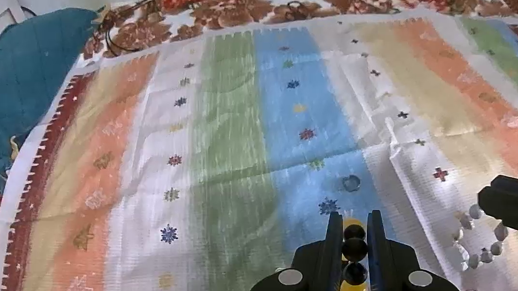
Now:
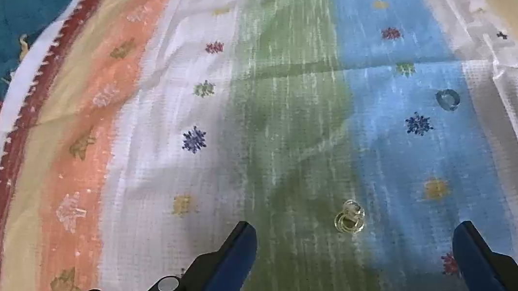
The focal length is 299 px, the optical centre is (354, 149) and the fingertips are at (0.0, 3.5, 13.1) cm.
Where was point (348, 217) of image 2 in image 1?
[281, 280]
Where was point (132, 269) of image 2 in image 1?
out of view
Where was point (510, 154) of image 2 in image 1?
[408, 217]
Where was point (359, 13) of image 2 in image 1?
[282, 119]
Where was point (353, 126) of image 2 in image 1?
[280, 214]
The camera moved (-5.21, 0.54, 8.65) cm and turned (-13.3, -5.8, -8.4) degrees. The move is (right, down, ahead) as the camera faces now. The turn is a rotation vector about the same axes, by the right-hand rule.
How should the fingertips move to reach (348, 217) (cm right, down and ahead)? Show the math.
Same point in image 1: (281, 280)
Lens distortion: too large to triangulate
Depth ≈ 20.4 cm
Right of the camera ≈ -0.4 cm
Down from the camera ≈ 4.8 cm
From the fingertips = (right, down, depth) − fingertips = (-0.4, 4.8, 20.4) − (0.0, 3.5, 13.1) = (-0.4, 1.3, 7.3) cm
Between the fingers? no
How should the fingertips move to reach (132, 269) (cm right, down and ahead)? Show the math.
Same point in image 1: out of view, so can't triangulate
Depth ≈ 16.0 cm
Right of the camera ≈ -16.2 cm
Down from the camera ≈ 8.7 cm
From the fingertips = (right, down, depth) − fingertips = (-16.2, 8.7, 16.0) − (0.0, 3.5, 13.1) = (-16.2, 5.2, 2.9) cm
Between the fingers? no
